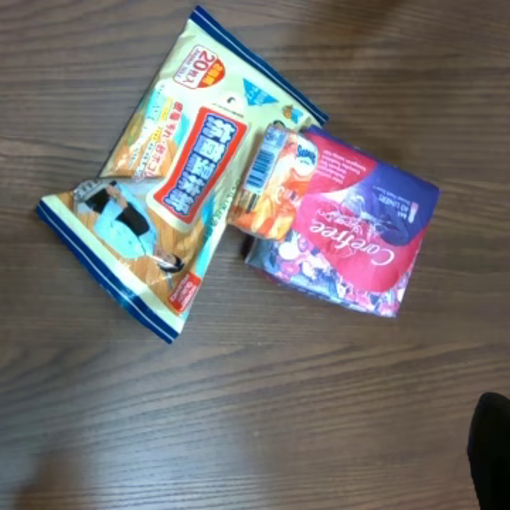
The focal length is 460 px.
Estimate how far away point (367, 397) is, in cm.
44.1
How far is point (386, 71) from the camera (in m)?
0.418
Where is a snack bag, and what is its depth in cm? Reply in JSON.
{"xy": [138, 221], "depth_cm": 33.5}
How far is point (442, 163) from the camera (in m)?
0.440
